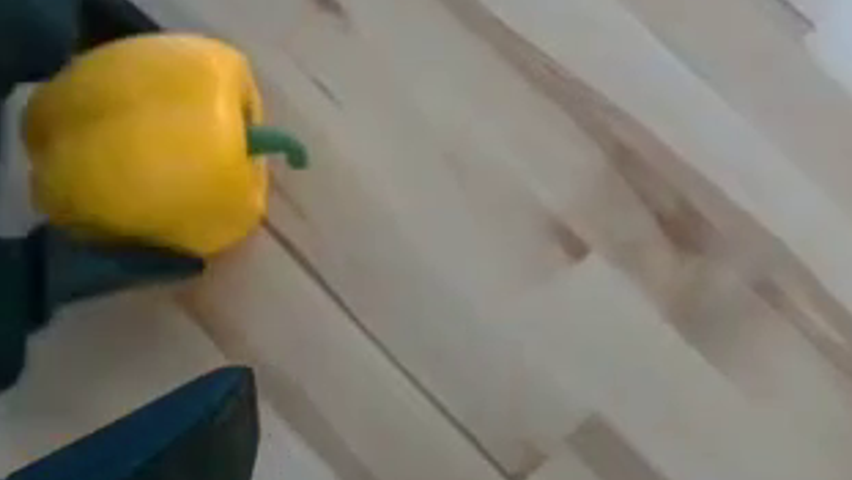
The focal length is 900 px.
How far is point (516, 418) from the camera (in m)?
0.342
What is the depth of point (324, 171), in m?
0.360
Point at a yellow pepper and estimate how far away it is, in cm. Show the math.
Position in the image: (146, 141)
Edge pixels: (89, 53), (219, 250)
Size in the image = √((219 − 89)² + (250 − 53)²) = 236 px
Actual size ≈ 7.6 cm
Distance = focal length × actual size / size in the image = 900 × 7.6 / 236 = 29.0 cm
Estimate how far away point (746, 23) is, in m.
0.390
